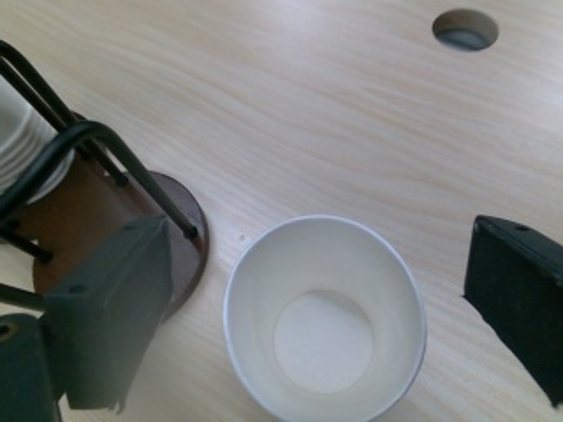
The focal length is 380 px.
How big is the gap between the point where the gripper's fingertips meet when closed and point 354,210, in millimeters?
130

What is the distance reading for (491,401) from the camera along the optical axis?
0.184 meters

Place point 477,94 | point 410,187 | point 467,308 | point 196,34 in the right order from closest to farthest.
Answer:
point 467,308, point 410,187, point 477,94, point 196,34

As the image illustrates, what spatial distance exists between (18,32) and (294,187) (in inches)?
12.27

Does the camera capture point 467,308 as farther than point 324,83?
No

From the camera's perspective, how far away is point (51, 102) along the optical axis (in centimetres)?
18.6

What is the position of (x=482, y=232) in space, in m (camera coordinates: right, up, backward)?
(0.048, -0.005, -0.090)

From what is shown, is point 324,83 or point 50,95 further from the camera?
point 324,83

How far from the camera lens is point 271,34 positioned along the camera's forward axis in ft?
1.033

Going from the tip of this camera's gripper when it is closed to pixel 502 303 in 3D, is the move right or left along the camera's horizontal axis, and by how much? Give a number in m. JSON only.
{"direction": "right", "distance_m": 0.040}

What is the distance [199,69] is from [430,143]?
185mm

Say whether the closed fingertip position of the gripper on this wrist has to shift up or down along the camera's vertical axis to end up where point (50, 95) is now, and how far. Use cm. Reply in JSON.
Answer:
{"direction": "up", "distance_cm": 6.2}

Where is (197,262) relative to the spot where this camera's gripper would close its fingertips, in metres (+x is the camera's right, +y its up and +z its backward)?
(-0.058, -0.024, -0.109)

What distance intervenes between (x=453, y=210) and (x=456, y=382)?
0.097 metres

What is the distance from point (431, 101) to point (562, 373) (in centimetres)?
23.2

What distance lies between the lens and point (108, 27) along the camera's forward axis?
34.1 cm

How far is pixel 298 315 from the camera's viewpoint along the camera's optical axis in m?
0.212

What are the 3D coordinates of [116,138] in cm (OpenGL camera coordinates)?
(-6.0, 2.6, -13.9)

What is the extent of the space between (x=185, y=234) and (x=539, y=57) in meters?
0.279

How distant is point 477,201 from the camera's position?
230 millimetres

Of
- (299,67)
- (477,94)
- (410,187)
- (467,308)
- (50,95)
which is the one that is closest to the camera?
(50,95)

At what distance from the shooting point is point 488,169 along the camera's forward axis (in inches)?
9.41

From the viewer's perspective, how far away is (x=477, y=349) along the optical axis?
7.67 inches

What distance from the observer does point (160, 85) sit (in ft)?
0.990

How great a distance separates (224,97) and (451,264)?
19.6cm

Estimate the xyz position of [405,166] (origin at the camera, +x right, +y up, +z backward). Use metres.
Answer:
(0.080, 0.029, -0.247)

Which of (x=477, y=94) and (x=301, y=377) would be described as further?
(x=477, y=94)
